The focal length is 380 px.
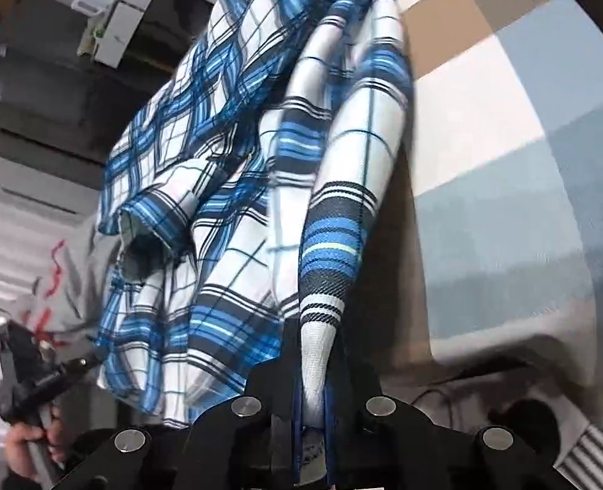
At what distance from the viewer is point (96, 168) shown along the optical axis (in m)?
2.53

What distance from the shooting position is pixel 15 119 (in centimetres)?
188.6

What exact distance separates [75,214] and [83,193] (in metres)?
0.41

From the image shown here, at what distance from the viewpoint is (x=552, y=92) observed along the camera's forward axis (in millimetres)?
120

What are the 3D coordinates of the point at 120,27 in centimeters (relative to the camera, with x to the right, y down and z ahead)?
(-85.2, -99.8, 139.6)

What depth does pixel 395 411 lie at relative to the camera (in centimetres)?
8.5

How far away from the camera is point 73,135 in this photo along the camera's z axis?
2153 mm

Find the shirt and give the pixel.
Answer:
(238, 151)

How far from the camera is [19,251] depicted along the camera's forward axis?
8.954 feet

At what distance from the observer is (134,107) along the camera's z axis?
1910mm

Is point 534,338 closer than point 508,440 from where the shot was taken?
No

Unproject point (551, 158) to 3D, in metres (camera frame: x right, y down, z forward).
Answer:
(0.095, -0.032, 0.119)

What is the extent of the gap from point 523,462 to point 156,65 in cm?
213.3

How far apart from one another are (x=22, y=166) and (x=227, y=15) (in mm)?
2951

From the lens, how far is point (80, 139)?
2.21m

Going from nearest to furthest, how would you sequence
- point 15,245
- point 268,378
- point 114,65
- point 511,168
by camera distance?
point 268,378 → point 511,168 → point 114,65 → point 15,245

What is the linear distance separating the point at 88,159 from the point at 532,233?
113.40 inches

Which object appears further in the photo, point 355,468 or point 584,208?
point 584,208
